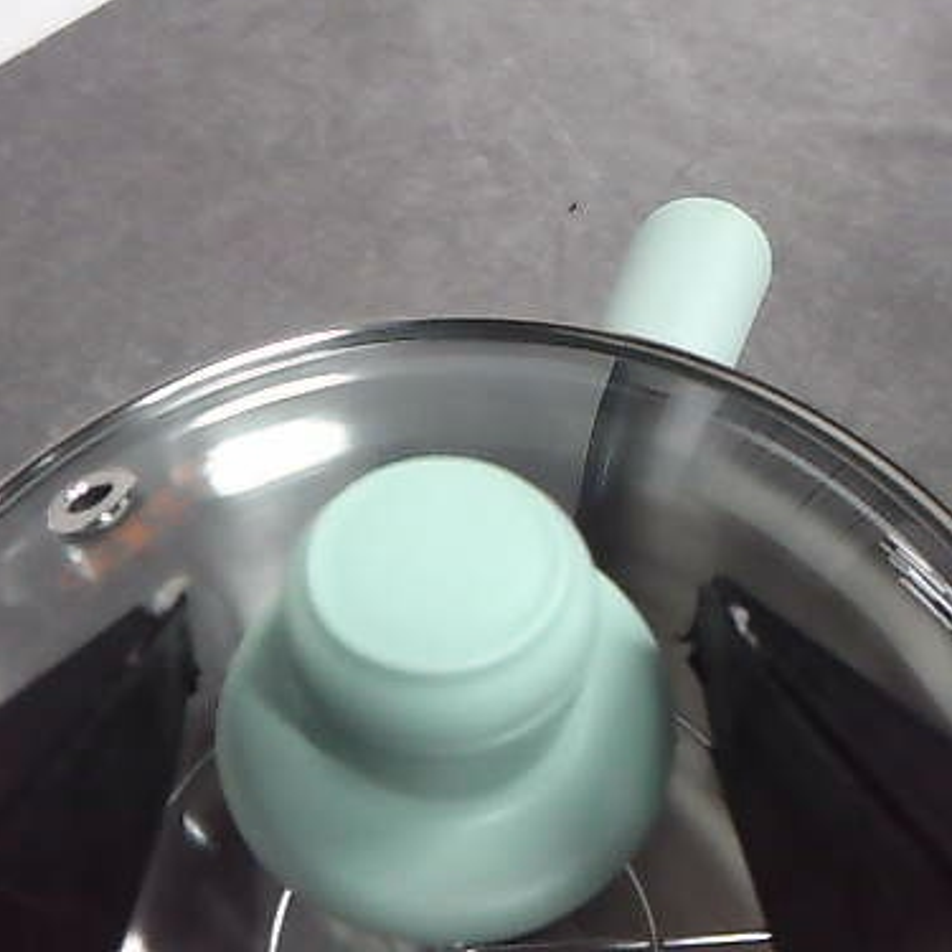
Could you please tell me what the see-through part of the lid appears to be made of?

Clear glass

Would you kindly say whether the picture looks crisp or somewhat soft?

Somewhat soft and slightly blurry

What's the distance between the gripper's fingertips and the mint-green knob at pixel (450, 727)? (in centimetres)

1.9 centimetres

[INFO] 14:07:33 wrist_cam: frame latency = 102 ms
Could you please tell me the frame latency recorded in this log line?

102 ms

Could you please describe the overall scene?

A pan with a transparent lid sits on a mottled grey surface, seen from close above. The lid has a mint-green knob and a small metal-rimmed vent hole, and a matching mint-green handle extends behind it. Two dark gripper fingers reach in from the lower left and lower right.

